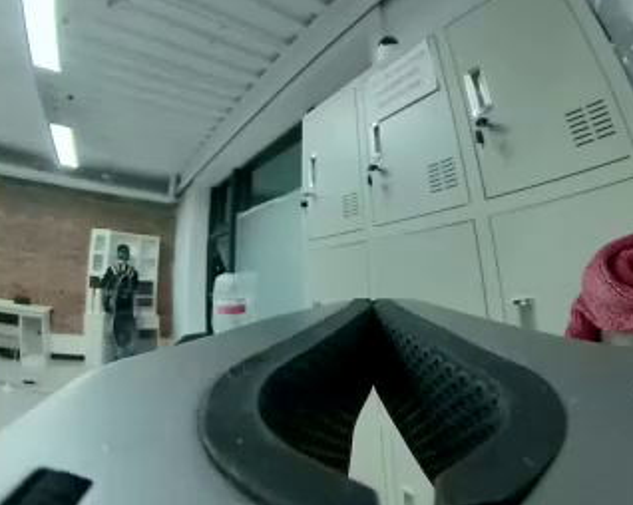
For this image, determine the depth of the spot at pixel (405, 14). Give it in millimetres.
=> roughly 1104 millimetres
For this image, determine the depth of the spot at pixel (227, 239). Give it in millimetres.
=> roughly 3544 millimetres
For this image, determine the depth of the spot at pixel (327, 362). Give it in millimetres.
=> roughly 95 millimetres
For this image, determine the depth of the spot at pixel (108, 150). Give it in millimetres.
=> roughly 3492 millimetres
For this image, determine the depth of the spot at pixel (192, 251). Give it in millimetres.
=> roughly 3923 millimetres
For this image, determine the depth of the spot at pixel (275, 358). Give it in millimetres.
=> roughly 82 millimetres
